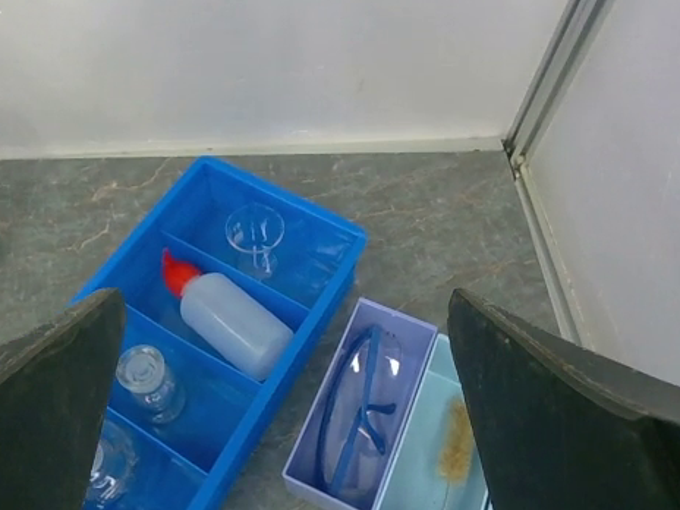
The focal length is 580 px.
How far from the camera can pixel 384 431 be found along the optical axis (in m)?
0.534

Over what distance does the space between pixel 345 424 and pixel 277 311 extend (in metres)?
0.120

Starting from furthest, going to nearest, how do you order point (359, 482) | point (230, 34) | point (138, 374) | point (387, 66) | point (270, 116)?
point (270, 116) > point (387, 66) > point (230, 34) > point (359, 482) > point (138, 374)

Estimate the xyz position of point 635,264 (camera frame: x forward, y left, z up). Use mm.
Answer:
(552, -272, -8)

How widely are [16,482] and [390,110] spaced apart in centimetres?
65.7

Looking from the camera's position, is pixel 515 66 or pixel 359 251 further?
pixel 515 66

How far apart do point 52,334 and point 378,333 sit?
0.457 meters

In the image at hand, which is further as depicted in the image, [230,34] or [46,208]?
[46,208]

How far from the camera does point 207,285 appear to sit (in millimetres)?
540

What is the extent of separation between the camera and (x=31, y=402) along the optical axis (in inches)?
3.57

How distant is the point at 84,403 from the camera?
11.5 centimetres

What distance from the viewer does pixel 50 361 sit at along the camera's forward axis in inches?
3.85

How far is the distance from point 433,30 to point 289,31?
153 mm

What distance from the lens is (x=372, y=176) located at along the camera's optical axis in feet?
2.293

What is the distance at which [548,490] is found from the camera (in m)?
0.094

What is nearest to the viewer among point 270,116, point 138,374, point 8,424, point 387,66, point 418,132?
point 8,424

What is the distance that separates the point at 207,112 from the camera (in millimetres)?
665

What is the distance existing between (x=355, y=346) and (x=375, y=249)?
0.136 meters

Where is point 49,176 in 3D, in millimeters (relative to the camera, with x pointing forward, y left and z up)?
(663, 353, 95)

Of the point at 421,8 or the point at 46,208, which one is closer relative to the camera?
the point at 421,8

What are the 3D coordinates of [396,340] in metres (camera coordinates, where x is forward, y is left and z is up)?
(0.557, -0.053, -0.081)

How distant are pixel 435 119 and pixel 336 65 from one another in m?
0.158

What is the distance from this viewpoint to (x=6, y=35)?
543mm
